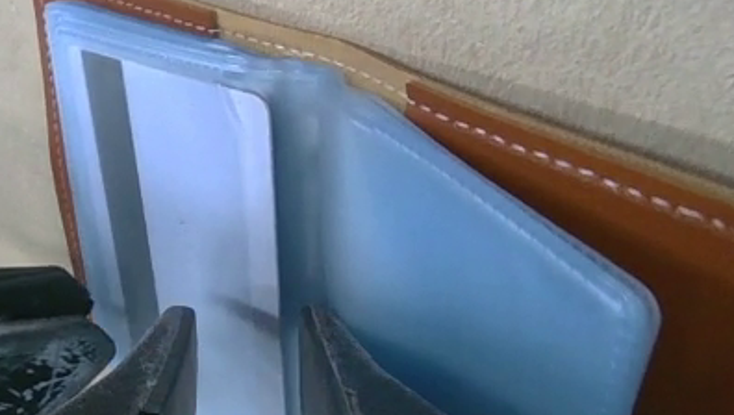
Query: For this image, determine the depth of the spot at (10,191). Report lengths in cm.
Result: 22.6 centimeters
Query: For this image, determine the depth of the spot at (366,95). Report lengths in cm.
Result: 12.3 centimeters
Query: For this image, determine the depth of the spot at (199,93). Report lengths in cm.
Result: 13.4 centimeters
Query: For this image, determine the depth of the spot at (341,97). Report lengths in cm.
Result: 12.3 centimeters
Query: For this image, determine the depth of the spot at (638,149). Report lengths in cm.
Result: 10.6 centimeters
Query: For this image, determine the depth of the spot at (28,19). Report lengths in cm.
Result: 18.3 centimeters
